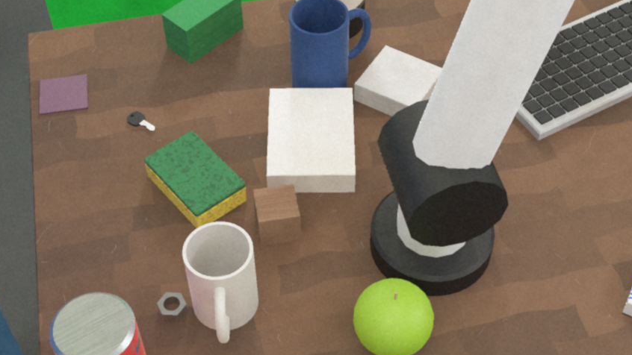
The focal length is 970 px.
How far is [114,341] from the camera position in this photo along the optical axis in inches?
32.40

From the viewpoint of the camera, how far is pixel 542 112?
1111mm

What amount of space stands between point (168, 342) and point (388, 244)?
0.24m

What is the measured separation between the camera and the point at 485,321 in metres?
0.96

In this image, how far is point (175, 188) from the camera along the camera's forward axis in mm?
1029

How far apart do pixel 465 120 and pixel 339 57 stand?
312 mm

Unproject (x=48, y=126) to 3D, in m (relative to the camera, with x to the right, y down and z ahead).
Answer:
(-0.312, -0.060, 1.127)

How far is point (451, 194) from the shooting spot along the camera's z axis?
2.819 ft

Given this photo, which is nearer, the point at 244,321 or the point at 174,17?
the point at 244,321

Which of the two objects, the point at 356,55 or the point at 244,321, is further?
the point at 356,55

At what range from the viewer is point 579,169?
3.542ft

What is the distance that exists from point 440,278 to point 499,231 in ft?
0.37

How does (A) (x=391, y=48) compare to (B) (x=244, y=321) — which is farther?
(A) (x=391, y=48)

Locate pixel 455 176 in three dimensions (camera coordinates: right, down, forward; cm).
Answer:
(12.3, -0.1, 85.6)

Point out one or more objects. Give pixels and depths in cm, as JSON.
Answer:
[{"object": "mug", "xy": [224, 292], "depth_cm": 89.1}, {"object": "block", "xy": [202, 22], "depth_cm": 116.3}, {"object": "key", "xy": [139, 121], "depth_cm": 112.6}, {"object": "tile", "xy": [63, 95], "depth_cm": 115.5}]

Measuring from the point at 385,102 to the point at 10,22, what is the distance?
1.66 metres

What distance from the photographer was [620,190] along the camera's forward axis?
1.06 m

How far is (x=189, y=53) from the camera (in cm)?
117.6
